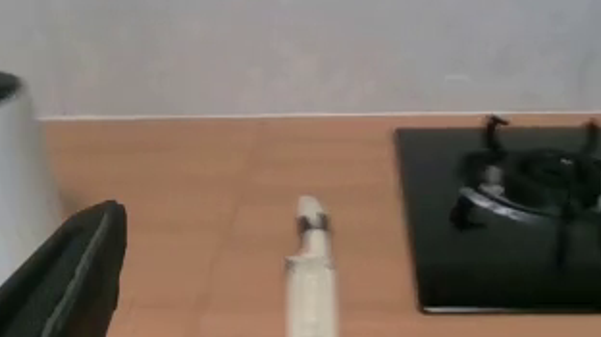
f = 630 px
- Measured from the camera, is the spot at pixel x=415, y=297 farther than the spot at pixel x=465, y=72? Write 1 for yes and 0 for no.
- 0
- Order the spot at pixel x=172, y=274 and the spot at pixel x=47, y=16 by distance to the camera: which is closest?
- The spot at pixel x=172, y=274
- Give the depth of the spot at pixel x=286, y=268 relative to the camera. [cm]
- ~57.4 centimetres
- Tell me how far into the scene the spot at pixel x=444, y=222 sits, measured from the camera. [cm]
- ~63.0 centimetres
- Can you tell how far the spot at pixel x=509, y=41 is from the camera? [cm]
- ~96.2 centimetres
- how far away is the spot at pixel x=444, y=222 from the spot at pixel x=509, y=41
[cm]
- ~44.8 centimetres
